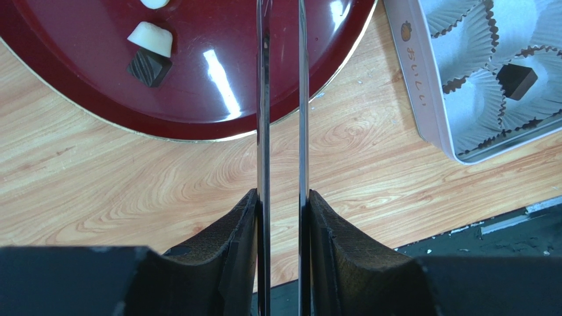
Operator: If the gripper's shell got scuffed by the dark cube at 149,66, which side, left or right in the camera's view, would the scuff most likely be on?
Robot: left
Operator: After a left-right mirror of this image, would the part of the red plate at 65,34 sit in the left or right half?
Robot: right
Operator: Relative to the red plate at 65,34, is steering to the right a move away from or toward it?
Robot: away from
